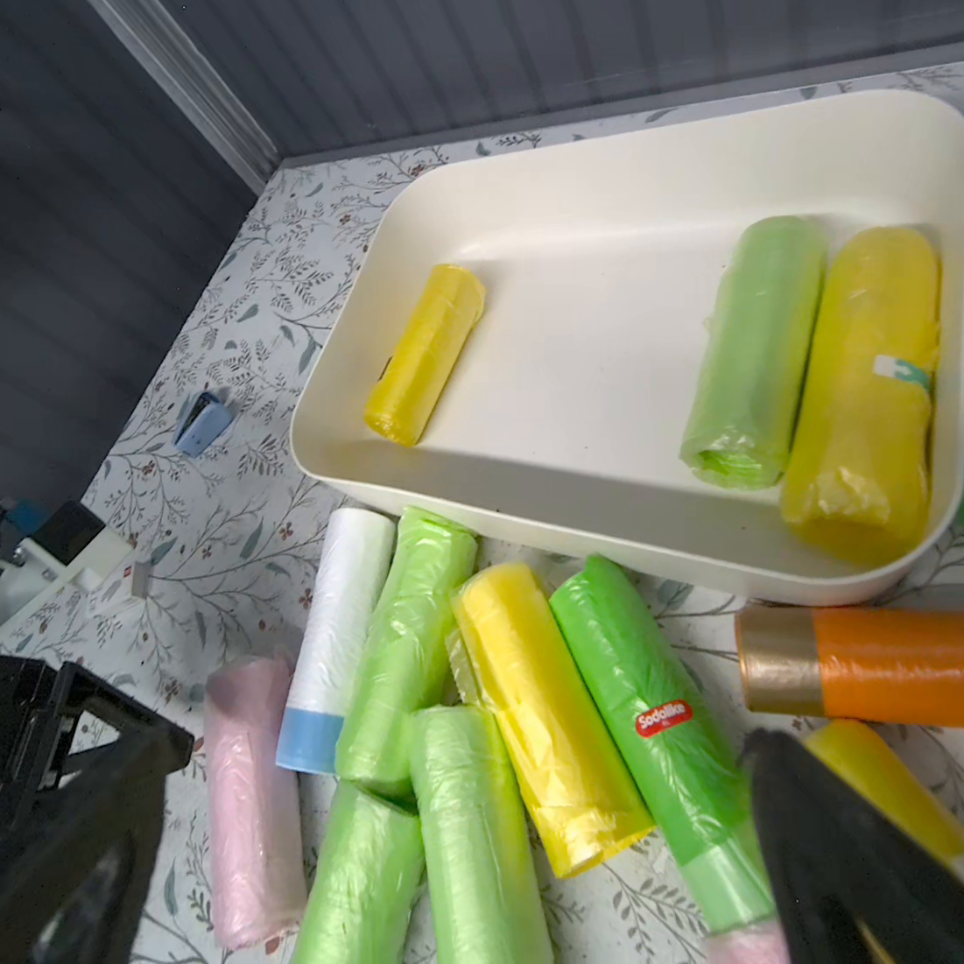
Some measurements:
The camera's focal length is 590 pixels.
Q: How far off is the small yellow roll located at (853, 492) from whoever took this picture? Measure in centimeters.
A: 25.7 cm.
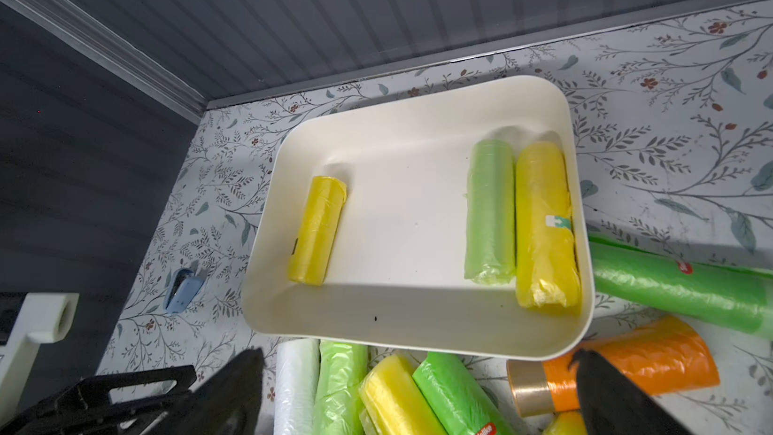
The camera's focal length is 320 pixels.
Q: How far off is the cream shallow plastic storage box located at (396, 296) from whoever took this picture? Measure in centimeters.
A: 37.1 cm.
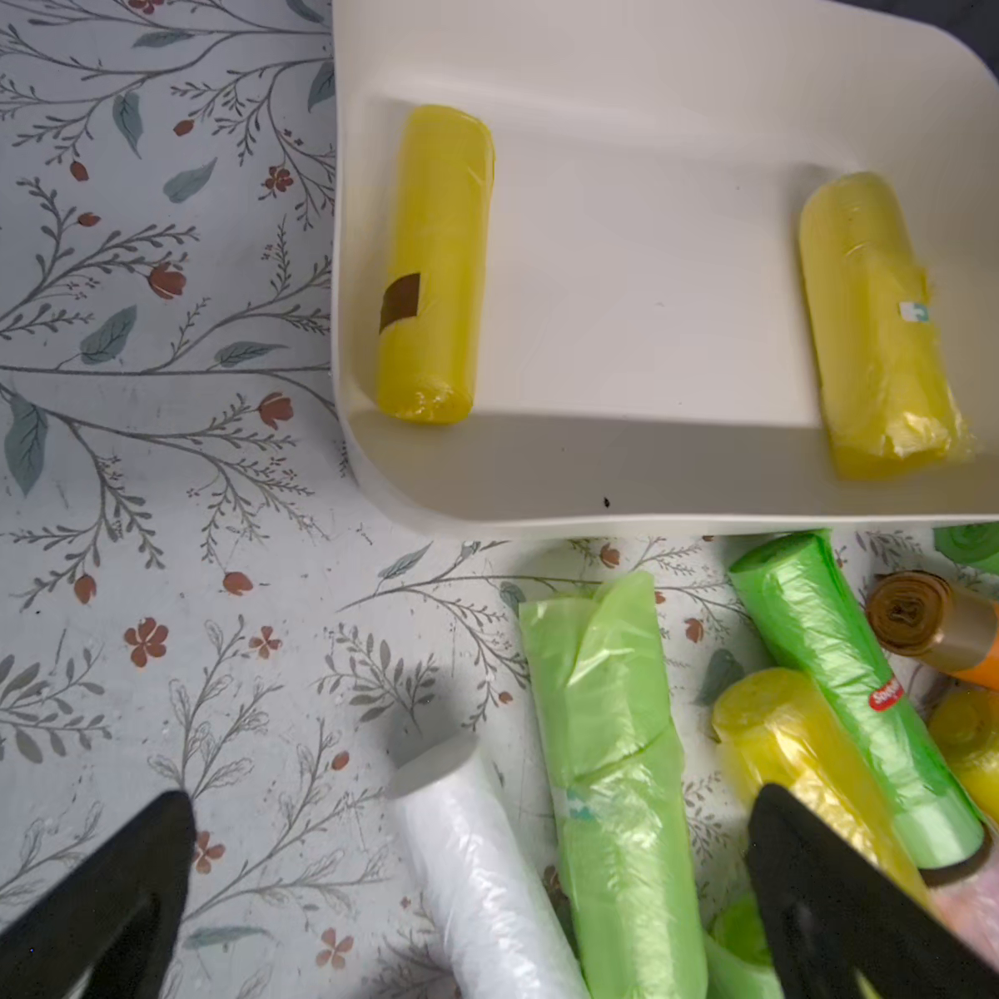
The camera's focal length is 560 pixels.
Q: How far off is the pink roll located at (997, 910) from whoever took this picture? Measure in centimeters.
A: 23.8 cm.
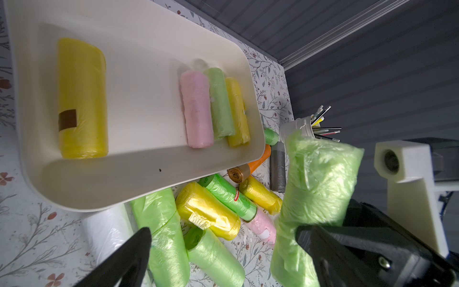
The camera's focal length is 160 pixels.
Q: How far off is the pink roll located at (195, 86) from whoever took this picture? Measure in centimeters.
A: 29.8 cm.
